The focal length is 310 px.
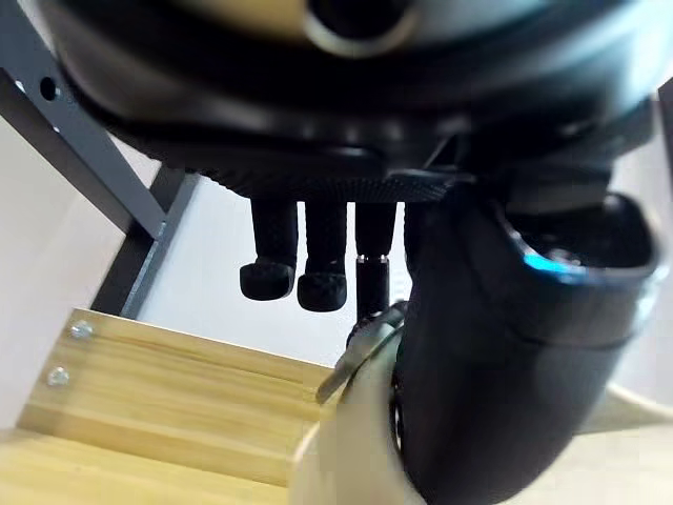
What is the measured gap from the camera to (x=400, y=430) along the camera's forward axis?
0.065m

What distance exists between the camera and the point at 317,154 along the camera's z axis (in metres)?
0.052

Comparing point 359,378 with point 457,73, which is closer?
point 457,73

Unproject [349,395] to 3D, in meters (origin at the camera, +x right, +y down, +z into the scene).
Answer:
(0.000, 0.034, 0.085)

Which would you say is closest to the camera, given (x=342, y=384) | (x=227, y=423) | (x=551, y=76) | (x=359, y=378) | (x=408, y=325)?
(x=551, y=76)

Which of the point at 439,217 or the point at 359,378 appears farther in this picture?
the point at 359,378

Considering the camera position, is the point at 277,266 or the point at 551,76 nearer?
the point at 551,76

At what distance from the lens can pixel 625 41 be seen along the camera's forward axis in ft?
0.120

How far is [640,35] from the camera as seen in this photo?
36 mm

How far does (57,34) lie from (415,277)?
6.4cm

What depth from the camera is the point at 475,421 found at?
1.92 inches

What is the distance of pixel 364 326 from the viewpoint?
105 mm

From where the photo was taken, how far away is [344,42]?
0.134 feet

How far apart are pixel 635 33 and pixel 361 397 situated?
0.079m

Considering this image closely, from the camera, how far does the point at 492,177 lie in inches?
1.94

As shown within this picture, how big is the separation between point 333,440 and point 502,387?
56mm

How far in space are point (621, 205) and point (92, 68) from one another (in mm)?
79

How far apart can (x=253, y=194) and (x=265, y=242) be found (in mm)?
43

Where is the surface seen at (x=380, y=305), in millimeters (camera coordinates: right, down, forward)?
(14, 17, 146)

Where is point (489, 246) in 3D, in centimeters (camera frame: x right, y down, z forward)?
(2.1, -0.3, 4.7)

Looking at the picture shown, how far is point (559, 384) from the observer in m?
0.042

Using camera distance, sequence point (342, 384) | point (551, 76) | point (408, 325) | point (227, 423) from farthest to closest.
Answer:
point (227, 423)
point (342, 384)
point (408, 325)
point (551, 76)
